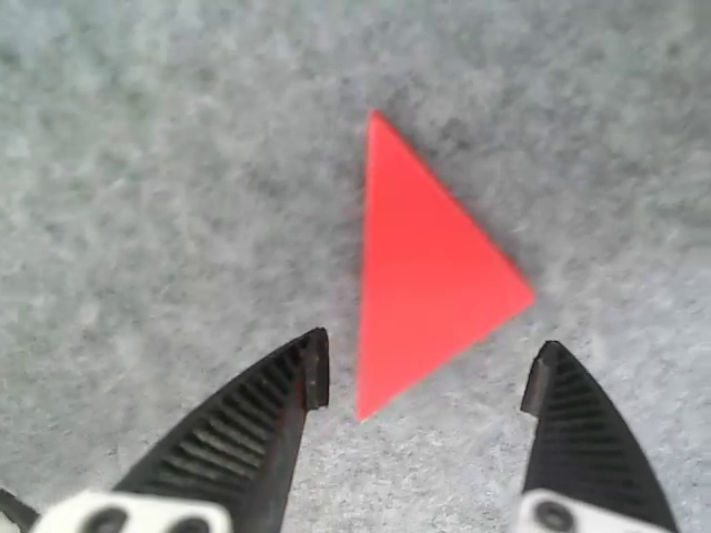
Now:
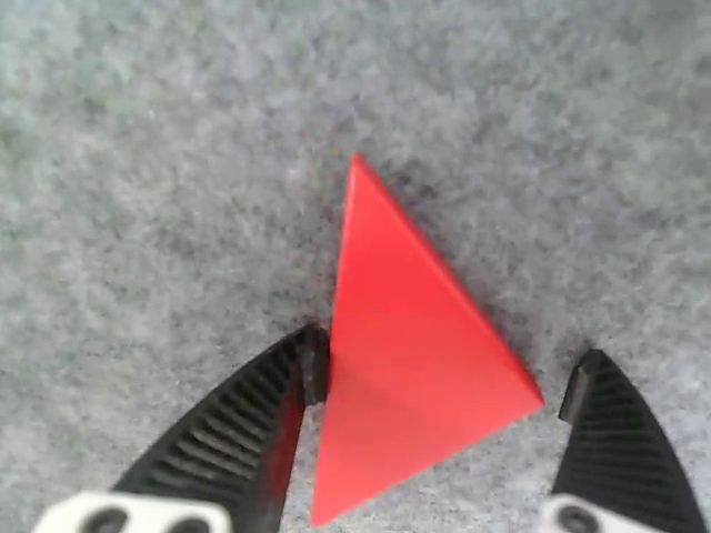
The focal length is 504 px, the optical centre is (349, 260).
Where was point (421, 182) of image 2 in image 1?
[458, 138]
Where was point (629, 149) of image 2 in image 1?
[618, 113]
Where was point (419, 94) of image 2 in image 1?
[460, 69]
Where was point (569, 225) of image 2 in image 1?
[571, 174]
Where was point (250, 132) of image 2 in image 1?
[329, 98]
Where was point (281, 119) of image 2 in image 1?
[353, 87]
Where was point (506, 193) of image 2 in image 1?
[523, 147]
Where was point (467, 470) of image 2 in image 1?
[484, 377]
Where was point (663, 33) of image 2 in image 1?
[644, 25]
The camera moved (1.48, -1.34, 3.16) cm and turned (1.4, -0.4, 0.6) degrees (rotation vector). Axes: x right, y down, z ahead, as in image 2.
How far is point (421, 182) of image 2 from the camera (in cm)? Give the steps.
Same point in image 1: (458, 138)
Lens distortion: small
Without the rotation = (458, 138) rotated by (-1.4, 0.4, -0.6) degrees = (460, 150)
Disparity in x = 460 − 421 = 39 px
Pixels from centre = 460 − 349 = 111 px
Depth = (focal length × move right − pixels from centre × move ahead) ÷ disparity = (504 × 1.48 − 111 × 3.16) ÷ 39 = (745.92 − 350.76) ÷ 39 = 395.16 ÷ 39 = 10.1 cm
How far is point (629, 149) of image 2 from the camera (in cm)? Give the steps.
Same point in image 1: (618, 113)
Lens distortion: small
Without the rotation = (618, 113) rotated by (-1.4, 0.4, -0.6) degrees = (619, 123)
Disparity in y = 123 − 149 = -26 px
Pixels from centre = 123 − 260 = -137 px
Depth = (focal length × move down − pixels from centre × move ahead) ÷ disparity = (504 × (-1.34) − (-137) × 3.16) ÷ (-26) = (-675.36 − (-432.92)) ÷ (-26) = -242.44 ÷ (-26) = 9.3 cm
